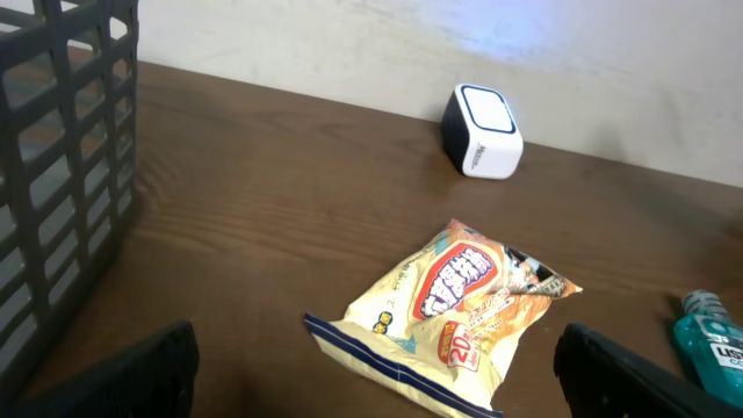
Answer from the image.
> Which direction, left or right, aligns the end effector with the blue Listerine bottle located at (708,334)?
right
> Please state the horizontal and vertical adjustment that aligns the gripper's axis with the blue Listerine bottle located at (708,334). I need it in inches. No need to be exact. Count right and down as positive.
(12, 7)
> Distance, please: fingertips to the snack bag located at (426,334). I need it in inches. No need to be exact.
7
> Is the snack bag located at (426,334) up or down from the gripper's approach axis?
down
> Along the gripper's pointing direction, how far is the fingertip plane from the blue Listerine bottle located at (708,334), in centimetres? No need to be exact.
18
